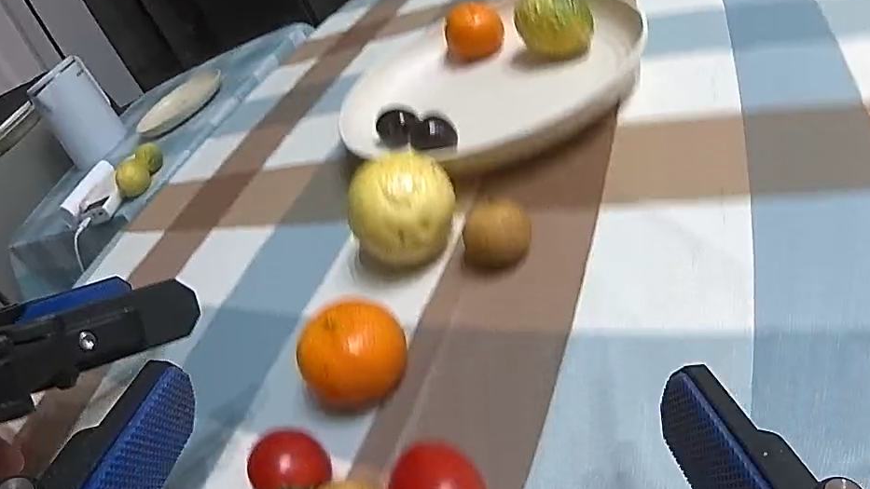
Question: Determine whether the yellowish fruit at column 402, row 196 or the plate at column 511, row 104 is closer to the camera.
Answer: Looks like the yellowish fruit.

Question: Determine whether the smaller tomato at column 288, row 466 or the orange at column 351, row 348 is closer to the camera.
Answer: Looks like the smaller tomato.

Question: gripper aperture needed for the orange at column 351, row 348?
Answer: 40 millimeters wide.

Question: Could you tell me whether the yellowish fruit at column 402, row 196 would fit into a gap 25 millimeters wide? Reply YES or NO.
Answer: NO

